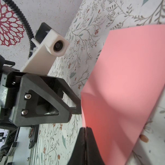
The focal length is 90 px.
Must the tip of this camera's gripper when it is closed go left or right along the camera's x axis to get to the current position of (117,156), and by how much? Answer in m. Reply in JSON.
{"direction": "right", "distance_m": 0.035}

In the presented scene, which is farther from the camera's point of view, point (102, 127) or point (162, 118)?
point (102, 127)

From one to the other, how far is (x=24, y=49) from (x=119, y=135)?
0.605 m

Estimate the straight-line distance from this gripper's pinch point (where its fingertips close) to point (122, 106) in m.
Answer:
0.052

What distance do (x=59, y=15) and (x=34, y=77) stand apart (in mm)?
454

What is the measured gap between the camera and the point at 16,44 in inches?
19.80

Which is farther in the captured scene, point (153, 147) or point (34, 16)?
point (34, 16)

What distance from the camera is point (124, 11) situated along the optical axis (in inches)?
6.09

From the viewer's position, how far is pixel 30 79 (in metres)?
0.124

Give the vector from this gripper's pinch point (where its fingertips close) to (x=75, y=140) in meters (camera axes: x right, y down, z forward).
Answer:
(-0.016, 0.049, 0.074)

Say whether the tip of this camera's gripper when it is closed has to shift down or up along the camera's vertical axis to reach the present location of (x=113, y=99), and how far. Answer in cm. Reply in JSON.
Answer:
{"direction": "up", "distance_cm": 2.7}

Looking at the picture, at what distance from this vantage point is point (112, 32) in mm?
165

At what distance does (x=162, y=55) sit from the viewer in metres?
0.089

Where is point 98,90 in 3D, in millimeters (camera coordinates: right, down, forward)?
(26, 12, 148)

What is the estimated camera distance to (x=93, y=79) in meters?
0.166

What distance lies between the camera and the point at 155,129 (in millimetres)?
81

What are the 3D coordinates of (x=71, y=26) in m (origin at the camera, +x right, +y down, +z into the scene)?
(-0.048, -0.234, 0.407)

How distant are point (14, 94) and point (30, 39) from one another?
0.282 ft

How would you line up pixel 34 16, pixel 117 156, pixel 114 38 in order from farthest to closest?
pixel 34 16 → pixel 114 38 → pixel 117 156

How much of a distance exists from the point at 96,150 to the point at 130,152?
0.051m

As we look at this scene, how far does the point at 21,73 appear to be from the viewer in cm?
14.2

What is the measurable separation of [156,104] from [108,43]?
11.8 centimetres

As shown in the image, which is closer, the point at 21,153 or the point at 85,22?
the point at 85,22

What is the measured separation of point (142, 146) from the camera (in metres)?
0.086

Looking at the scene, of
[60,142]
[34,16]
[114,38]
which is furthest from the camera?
[34,16]

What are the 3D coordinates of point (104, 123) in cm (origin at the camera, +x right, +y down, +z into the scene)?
(2.9, 5.0, 12.2)

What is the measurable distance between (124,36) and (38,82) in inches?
5.53
